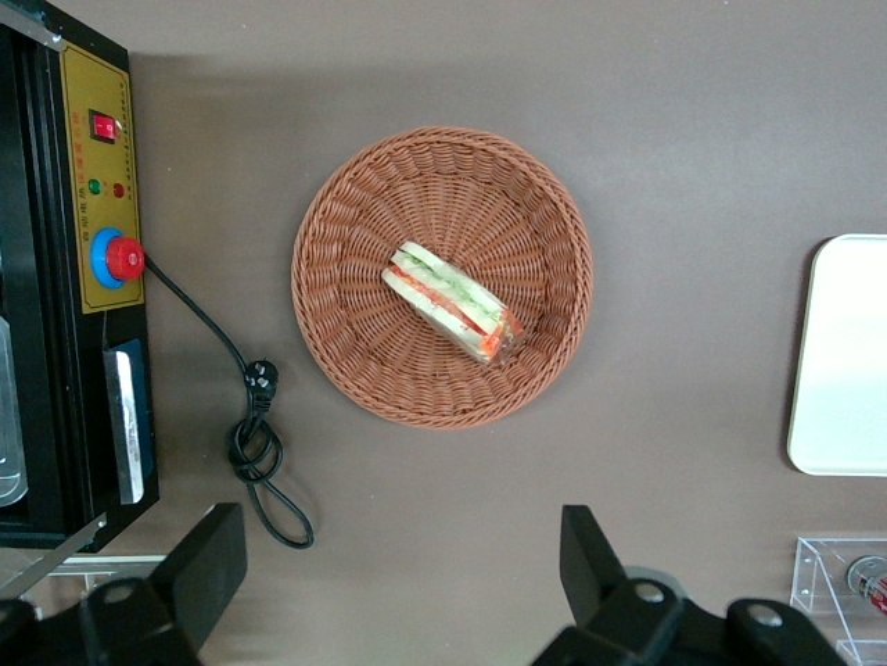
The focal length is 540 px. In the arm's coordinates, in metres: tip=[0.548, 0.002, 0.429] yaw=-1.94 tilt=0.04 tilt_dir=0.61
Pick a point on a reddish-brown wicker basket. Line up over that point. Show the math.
Reddish-brown wicker basket: pixel (463, 193)
Spot straight below the gripper: (446, 334)
Offset right in the picture ≈ 0.018 m
Offset up in the picture ≈ 0.144 m
Picture right, in the arm's axes = (cos(yaw), sin(yaw)) = (cos(-1.94), sin(-1.94)) = (-0.361, -0.933)
Picture up, in the arm's axes = (-sin(yaw), cos(yaw)) = (0.933, -0.361)
Move = offset right × picture right + offset up × picture up = 0.018 × (-0.361, -0.933) + 0.144 × (0.933, -0.361) = (0.128, -0.069) m
New position = tip + move = (0.548, 0.002) + (0.128, -0.069) = (0.676, -0.067) m
Length of the move = √(0.128² + (-0.069)²) = 0.145 m
Already lined up (within 0.02 m)? 0.145 ≥ 0.02, so no
